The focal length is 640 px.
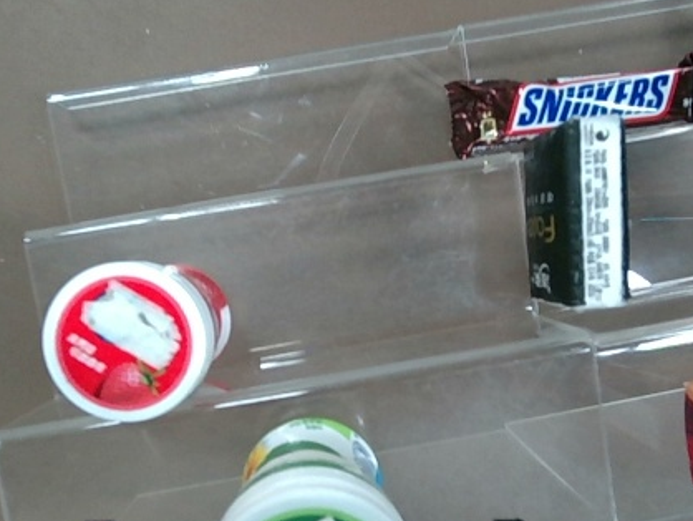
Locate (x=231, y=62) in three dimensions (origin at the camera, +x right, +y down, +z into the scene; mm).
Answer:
(-68, -116, 385)

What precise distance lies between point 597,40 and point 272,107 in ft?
0.661

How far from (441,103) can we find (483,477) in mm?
231

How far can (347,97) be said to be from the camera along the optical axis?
0.388 metres

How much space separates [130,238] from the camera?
0.300 meters

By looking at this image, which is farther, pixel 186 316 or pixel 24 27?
pixel 24 27

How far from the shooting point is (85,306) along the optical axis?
0.691 ft

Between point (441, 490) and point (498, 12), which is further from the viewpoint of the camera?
point (498, 12)

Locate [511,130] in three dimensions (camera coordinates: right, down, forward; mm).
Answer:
(90, -71, 354)

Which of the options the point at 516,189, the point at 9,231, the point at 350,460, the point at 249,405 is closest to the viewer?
the point at 350,460

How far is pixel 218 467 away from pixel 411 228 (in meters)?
0.146

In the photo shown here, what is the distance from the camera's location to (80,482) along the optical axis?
0.232 meters

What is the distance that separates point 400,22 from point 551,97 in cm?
10.4

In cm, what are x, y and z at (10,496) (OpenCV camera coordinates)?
(-12.4, 8.7, 22.9)

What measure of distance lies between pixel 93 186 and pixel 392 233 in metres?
0.185

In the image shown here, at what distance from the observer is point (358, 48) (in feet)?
1.277

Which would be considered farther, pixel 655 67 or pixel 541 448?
pixel 655 67

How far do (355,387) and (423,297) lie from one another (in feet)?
0.278

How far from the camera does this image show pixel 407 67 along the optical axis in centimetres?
39.0

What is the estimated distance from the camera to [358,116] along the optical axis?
388 millimetres

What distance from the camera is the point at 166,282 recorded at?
216 millimetres

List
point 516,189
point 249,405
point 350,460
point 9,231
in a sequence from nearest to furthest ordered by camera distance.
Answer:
point 350,460 → point 249,405 → point 516,189 → point 9,231

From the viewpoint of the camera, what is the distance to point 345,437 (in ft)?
0.742
